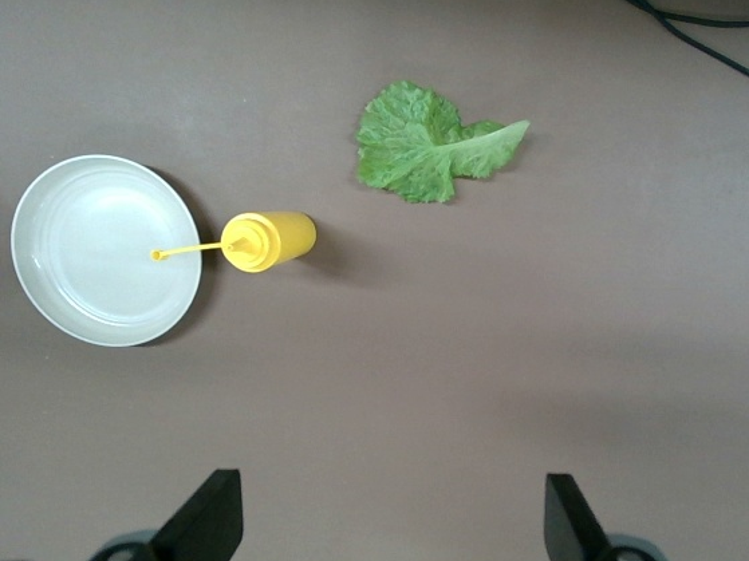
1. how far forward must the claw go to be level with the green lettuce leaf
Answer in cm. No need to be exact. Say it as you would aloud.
thirty-seven centimetres
